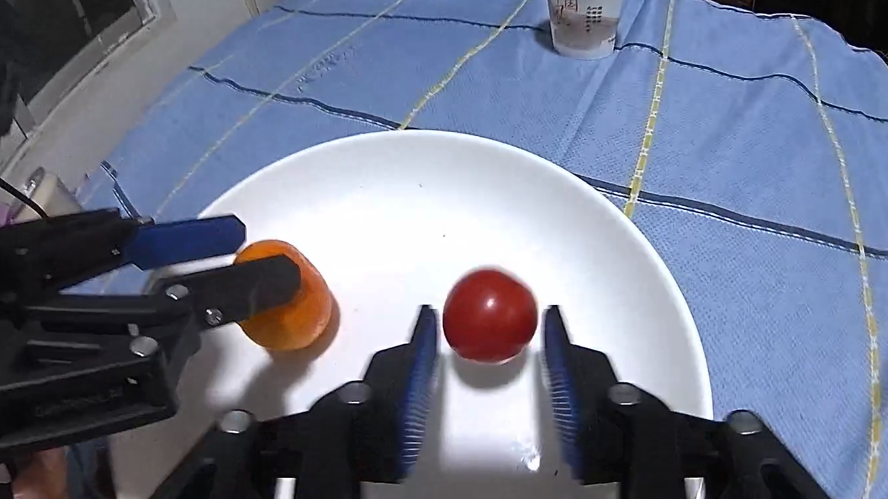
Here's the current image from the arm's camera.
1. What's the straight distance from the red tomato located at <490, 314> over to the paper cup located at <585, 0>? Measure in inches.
9.9in
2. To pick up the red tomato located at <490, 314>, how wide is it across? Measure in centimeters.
2.9cm
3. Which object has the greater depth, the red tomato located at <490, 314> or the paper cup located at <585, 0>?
the paper cup
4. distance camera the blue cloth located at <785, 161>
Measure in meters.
0.220m
